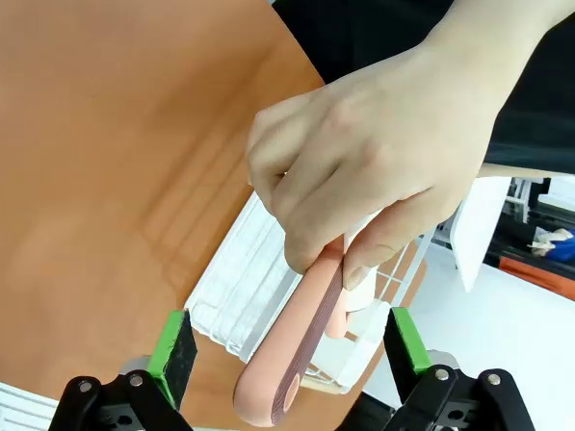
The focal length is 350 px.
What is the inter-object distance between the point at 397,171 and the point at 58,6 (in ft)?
1.15

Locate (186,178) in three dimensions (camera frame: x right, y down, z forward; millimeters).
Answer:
(-121, -45, 407)

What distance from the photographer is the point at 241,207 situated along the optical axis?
1.561 feet

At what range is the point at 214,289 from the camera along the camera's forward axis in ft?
1.52

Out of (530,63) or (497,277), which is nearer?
(530,63)

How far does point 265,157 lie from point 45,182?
254 millimetres

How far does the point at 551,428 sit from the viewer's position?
1030 millimetres

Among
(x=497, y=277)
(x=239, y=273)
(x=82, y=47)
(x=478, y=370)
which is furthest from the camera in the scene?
(x=497, y=277)

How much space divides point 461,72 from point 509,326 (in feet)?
5.54

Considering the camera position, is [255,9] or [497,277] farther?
[497,277]

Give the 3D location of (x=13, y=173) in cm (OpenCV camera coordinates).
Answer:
(-26.6, -4.2, 26.5)

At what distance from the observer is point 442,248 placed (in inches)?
69.34

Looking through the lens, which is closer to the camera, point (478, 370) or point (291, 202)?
point (291, 202)

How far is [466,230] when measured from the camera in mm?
1112

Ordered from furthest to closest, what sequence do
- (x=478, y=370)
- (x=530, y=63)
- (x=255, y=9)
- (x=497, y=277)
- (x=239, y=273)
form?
(x=497, y=277) → (x=478, y=370) → (x=239, y=273) → (x=255, y=9) → (x=530, y=63)

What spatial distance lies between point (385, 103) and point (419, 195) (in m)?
0.05

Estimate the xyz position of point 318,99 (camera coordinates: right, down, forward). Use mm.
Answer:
(16, -59, 172)

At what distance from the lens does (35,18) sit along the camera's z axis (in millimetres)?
236

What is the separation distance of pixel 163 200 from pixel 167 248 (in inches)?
2.40

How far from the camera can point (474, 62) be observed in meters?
0.16

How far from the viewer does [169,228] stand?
40.5 cm

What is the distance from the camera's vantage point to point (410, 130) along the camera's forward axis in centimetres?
15.5

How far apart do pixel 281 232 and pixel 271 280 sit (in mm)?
80
